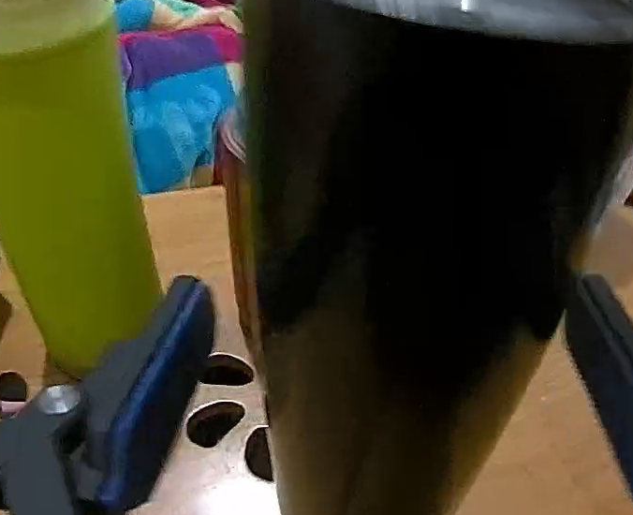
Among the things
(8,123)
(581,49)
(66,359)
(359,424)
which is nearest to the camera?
(581,49)

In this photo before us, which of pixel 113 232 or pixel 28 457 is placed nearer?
pixel 28 457

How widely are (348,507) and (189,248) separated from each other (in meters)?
0.212

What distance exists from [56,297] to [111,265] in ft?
0.094

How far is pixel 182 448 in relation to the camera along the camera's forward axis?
0.769ft

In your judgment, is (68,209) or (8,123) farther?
(68,209)

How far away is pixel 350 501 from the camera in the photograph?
133mm

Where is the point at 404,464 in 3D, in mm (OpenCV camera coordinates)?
(17, 44, 114)

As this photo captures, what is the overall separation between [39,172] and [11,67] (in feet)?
0.126

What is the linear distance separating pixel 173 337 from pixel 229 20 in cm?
58.0

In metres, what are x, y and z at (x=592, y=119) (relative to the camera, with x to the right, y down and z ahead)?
(0.031, -0.015, 0.058)

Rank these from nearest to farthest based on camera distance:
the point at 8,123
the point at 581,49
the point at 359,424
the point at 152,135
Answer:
the point at 581,49 → the point at 359,424 → the point at 8,123 → the point at 152,135

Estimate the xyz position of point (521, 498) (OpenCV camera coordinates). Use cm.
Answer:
(8.1, 10.6, 21.9)

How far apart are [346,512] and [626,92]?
0.400 ft

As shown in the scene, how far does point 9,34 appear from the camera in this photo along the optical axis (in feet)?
0.465

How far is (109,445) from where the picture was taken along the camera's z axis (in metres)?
0.075

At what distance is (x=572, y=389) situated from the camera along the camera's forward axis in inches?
10.18

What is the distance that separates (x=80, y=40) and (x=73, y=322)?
0.390ft

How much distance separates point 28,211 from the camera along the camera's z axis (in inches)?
7.24

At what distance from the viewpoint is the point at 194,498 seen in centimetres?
21.8

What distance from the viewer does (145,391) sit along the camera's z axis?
0.085 meters

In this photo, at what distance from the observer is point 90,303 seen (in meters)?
0.220

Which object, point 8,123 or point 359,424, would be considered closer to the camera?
point 359,424
